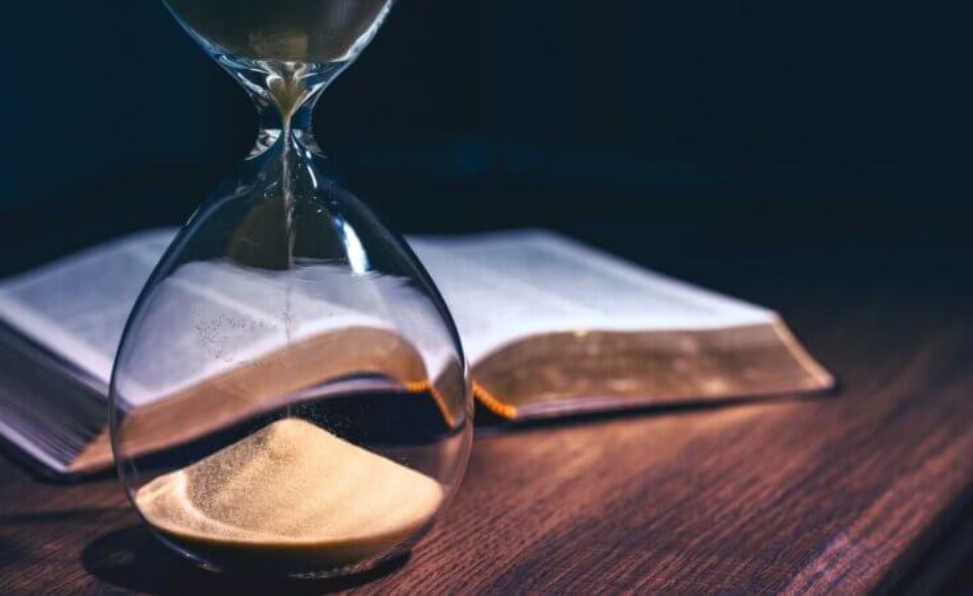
Q: Whats the length of the pile of sand at [291, 498]
I need it in centimetres.
A: 6
